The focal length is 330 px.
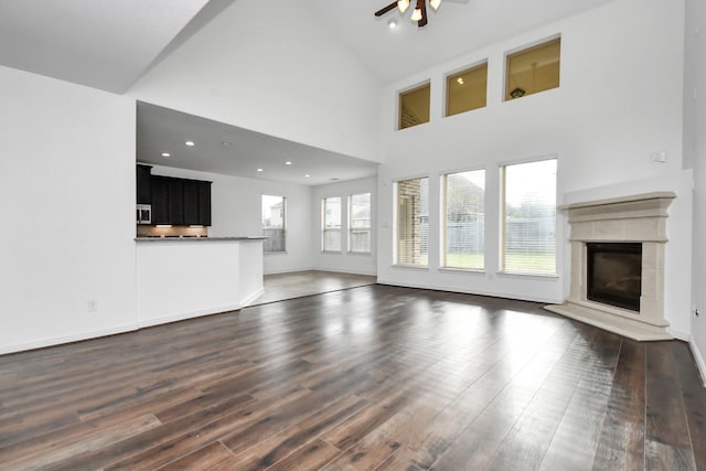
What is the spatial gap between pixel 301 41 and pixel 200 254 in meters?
3.94

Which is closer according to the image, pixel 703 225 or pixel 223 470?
pixel 223 470

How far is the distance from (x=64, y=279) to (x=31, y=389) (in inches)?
53.5

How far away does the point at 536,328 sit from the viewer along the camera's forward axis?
3.86 metres

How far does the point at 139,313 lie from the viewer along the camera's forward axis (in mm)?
3932

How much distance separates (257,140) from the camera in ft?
17.8

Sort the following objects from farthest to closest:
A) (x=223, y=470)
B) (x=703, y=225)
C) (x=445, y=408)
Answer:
(x=703, y=225) → (x=445, y=408) → (x=223, y=470)

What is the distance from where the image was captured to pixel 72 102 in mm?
3436

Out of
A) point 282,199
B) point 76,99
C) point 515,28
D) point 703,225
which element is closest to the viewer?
point 703,225

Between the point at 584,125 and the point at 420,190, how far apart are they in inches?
117

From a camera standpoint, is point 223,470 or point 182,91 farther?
point 182,91

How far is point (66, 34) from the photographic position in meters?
2.60

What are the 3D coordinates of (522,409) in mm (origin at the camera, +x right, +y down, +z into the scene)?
(1055, 1086, 2051)

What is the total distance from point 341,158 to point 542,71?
3.80 meters

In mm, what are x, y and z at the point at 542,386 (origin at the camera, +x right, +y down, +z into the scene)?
(1362, 1088, 2369)

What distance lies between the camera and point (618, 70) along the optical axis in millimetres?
4602

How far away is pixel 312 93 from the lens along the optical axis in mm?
5859

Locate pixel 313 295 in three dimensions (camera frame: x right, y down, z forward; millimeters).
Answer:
(-722, 1099, 6070)

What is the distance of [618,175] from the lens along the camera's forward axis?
4.55m

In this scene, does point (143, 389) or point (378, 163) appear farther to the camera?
point (378, 163)

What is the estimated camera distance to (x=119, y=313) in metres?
3.74

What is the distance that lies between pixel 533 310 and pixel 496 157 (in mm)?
2675

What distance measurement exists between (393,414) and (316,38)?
19.9ft
